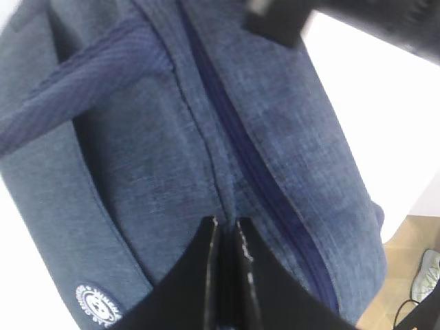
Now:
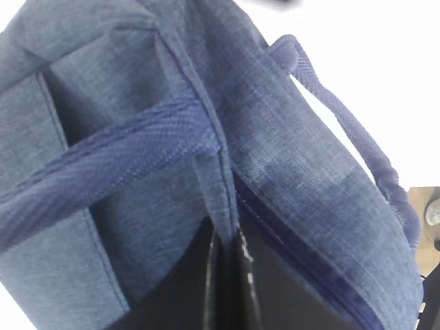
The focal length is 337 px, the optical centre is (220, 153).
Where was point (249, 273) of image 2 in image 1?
on the gripper
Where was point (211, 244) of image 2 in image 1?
on the gripper
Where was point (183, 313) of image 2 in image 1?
on the gripper
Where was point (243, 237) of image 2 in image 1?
on the gripper
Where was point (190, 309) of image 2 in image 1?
on the gripper
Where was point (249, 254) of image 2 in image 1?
on the gripper
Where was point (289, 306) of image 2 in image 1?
on the gripper
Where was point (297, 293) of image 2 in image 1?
on the gripper
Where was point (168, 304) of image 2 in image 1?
on the gripper
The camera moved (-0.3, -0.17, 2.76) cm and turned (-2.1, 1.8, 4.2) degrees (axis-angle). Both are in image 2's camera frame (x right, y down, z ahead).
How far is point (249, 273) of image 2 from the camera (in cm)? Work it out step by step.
Match in image 1: it moves with the camera, so can't triangulate
Estimated depth ≈ 8.2 cm
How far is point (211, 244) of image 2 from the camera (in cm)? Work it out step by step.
Match in image 1: it moves with the camera, so can't triangulate
Estimated depth ≈ 9.5 cm
